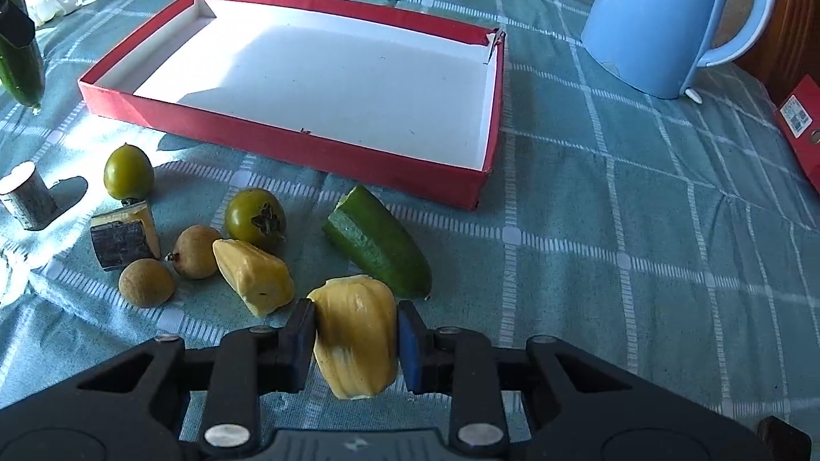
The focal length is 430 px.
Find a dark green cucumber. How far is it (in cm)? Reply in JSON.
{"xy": [360, 226], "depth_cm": 22.7}
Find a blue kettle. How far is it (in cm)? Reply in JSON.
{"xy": [654, 15], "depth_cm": 34.5}
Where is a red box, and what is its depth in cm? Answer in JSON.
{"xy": [369, 93], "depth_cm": 33.6}
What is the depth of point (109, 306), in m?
0.212
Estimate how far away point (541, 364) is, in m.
0.077
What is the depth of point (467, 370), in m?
0.078
